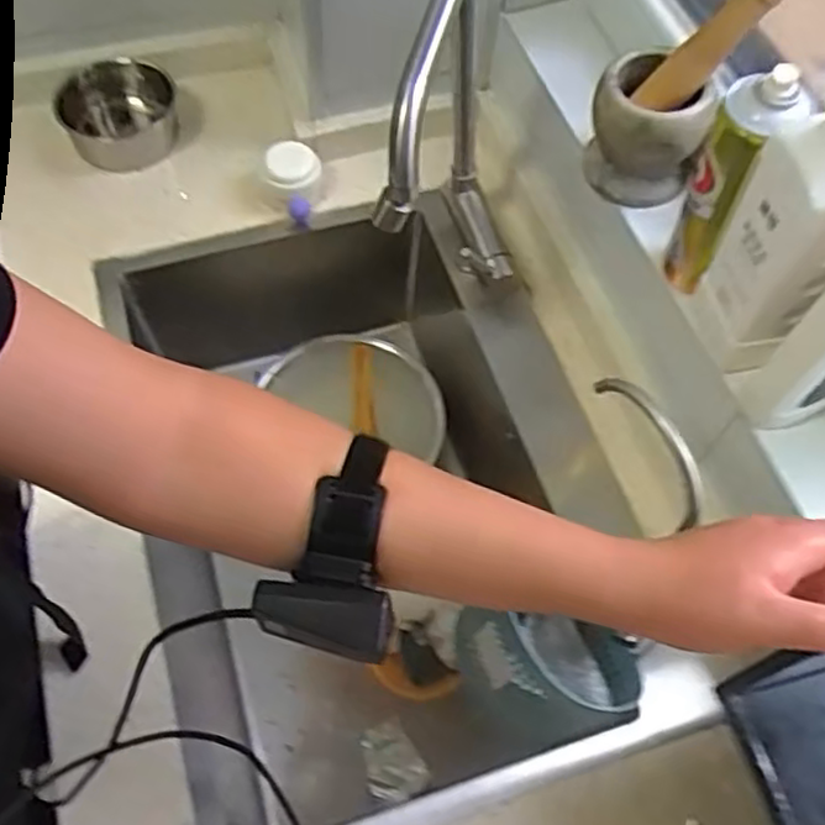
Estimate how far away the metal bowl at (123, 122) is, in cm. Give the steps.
Edges: (54, 113), (177, 113)
Real size: about 14.4 cm
Size in pixels = 177 - 54 = 123 px
Focal length: about 820 px
Depth = focal length * real size / size in pixels = 820 * 14.4 / 123 = 96.0 cm
